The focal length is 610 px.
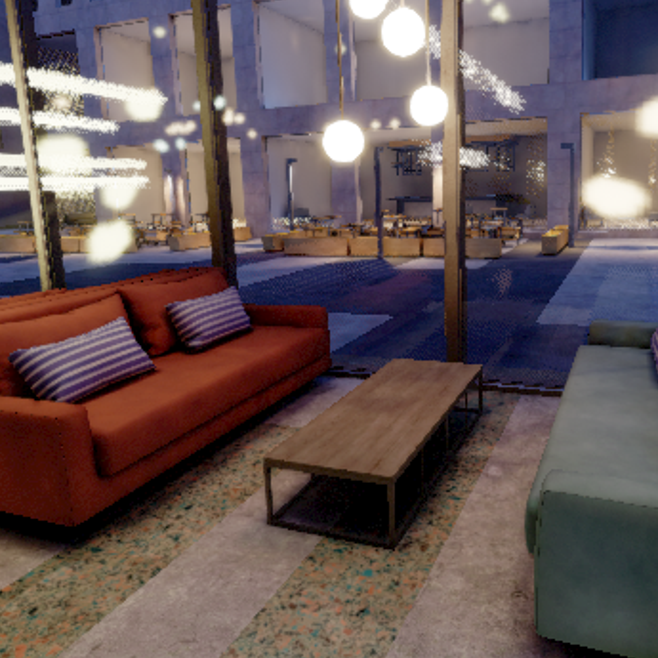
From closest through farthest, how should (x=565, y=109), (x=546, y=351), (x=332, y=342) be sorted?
(x=546, y=351), (x=332, y=342), (x=565, y=109)

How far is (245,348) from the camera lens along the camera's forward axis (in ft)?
13.2

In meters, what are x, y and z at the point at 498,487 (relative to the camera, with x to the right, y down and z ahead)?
(0.84, 0.76, 2.95)

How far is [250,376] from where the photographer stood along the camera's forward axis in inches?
144

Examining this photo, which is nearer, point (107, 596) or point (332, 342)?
point (107, 596)

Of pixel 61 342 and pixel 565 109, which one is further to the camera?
pixel 565 109

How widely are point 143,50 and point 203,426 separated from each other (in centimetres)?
3018

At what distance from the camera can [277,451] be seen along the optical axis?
9.12ft

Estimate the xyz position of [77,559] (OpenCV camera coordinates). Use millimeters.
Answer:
(-1005, 928, 2674)

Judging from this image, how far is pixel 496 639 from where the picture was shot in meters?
2.00

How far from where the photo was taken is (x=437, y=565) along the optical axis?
7.89 ft

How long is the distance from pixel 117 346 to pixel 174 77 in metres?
24.8

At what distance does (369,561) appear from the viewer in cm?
247

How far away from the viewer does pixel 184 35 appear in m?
27.8

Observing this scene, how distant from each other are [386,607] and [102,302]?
2445 mm

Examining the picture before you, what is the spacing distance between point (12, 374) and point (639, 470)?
9.14 ft

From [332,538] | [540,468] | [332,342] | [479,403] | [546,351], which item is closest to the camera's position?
[540,468]

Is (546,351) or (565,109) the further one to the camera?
(565,109)

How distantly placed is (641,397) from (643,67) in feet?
88.0

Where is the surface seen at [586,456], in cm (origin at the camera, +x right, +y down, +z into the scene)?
(95, 46, 217)

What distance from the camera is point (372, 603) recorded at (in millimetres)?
2230

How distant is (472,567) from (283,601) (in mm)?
721

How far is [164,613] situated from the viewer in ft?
7.53
